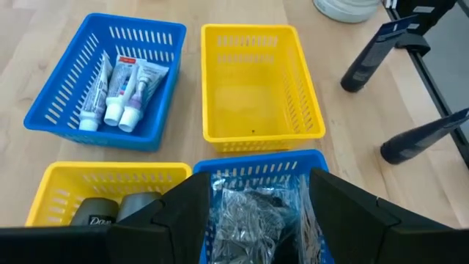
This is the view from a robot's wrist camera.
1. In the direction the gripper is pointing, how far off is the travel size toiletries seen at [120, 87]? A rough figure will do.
Still 0.17 m.
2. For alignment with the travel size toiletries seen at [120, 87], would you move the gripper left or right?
It's left for the travel size toiletries seen at [120, 87].
